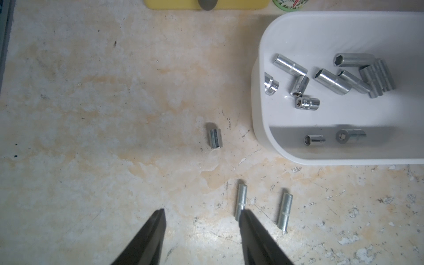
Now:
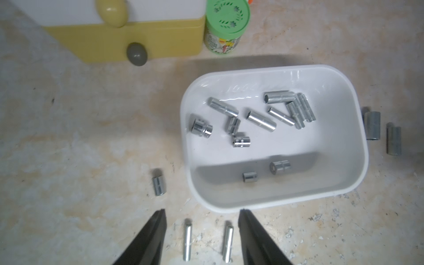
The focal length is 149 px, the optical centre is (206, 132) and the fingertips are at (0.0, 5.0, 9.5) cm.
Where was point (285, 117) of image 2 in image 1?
[359, 82]
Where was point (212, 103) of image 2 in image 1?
[278, 58]
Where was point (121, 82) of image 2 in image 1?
[182, 32]
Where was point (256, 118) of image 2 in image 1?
[328, 77]
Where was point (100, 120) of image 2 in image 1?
[159, 67]
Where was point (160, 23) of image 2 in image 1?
out of view
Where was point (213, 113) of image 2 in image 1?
[277, 71]
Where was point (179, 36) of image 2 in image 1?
out of view
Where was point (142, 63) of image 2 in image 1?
[211, 7]
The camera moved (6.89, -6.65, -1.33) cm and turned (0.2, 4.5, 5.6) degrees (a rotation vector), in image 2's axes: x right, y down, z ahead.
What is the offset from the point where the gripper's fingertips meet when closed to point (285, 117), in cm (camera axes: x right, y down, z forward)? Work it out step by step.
Match in image 1: (359, 82)
Lens distortion: small
With the camera's turn undone = (359, 82) rotated by (-0.2, -4.5, -5.6) degrees = (332, 73)
Shift in x = 332 - 285 = 47 px
Pixels from centre = 332 - 206 = 126 px
Depth = (focal length · move right - pixels from centre · move ahead) / shift = (149 · 6.89 - 126 · (-1.33)) / 47 = (1026.61 - (-167.58)) / 47 = 1194.19 / 47 = 25.4 cm
Right of the camera ≈ 13.6 cm
Down from the camera ≈ -2.5 cm
Offset = (right, down, depth) - fingertips = (13.6, -2.5, 25.4) - (0.0, 5.0, 9.5) = (13.6, -7.5, 15.9) cm
Between the fingers? no
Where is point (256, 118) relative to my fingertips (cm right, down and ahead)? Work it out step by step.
Match in image 1: (328, 77)
Lens distortion: small
With the camera's turn undone = (328, 77) rotated by (-0.2, -4.5, -5.6) degrees = (304, 70)
Shift in x = 304 - 256 = 48 px
Pixels from centre = 304 - 206 = 98 px
Depth = (focal length · move right - pixels from centre · move ahead) / shift = (149 · 6.89 - 98 · (-1.33)) / 48 = (1026.61 - (-130.34)) / 48 = 1156.95 / 48 = 24.1 cm
Right of the camera ≈ 8.3 cm
Down from the camera ≈ -2.2 cm
Offset = (right, down, depth) - fingertips = (8.3, -2.2, 24.1) - (0.0, 5.0, 9.5) = (8.3, -7.2, 14.6) cm
Between the fingers? no
